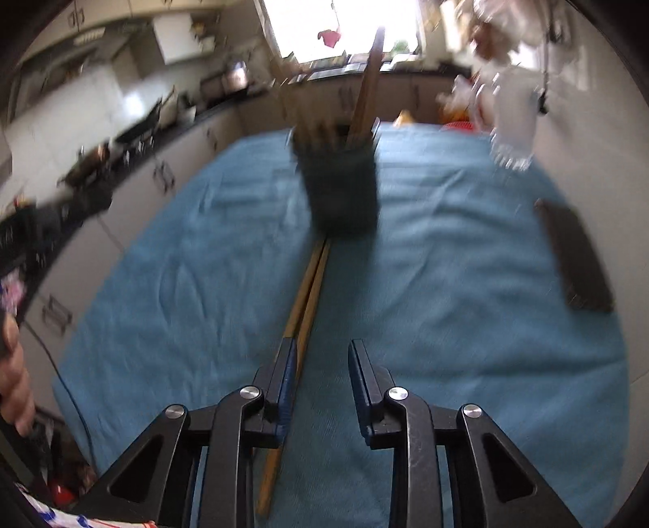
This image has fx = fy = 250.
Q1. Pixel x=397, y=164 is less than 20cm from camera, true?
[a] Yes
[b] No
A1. b

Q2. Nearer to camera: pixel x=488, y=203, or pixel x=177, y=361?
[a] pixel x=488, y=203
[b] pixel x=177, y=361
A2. b

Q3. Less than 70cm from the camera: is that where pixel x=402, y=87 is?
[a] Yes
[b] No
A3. b

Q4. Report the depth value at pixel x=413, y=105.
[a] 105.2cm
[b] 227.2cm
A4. a

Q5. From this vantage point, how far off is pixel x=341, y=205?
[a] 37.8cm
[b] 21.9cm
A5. b

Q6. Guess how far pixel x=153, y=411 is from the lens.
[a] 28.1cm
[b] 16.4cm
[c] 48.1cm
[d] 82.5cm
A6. b

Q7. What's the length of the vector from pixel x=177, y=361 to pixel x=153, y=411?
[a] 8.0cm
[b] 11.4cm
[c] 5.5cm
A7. c

